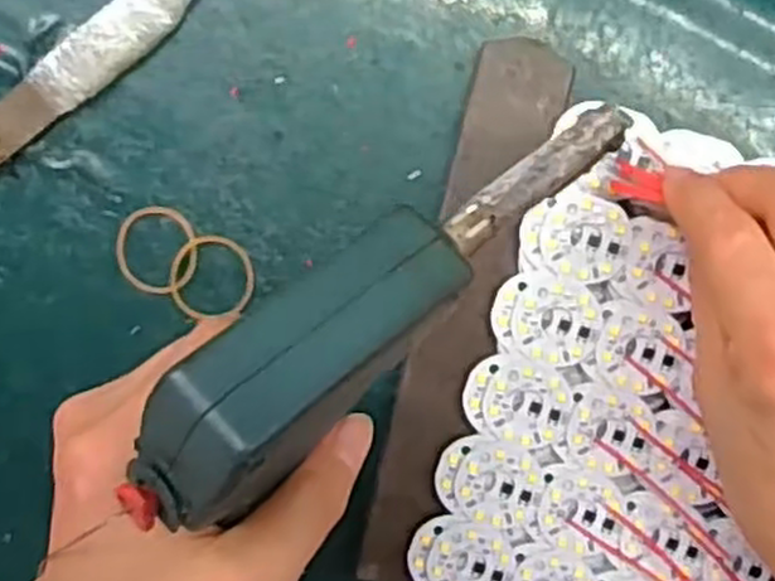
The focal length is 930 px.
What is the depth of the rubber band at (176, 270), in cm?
35.1
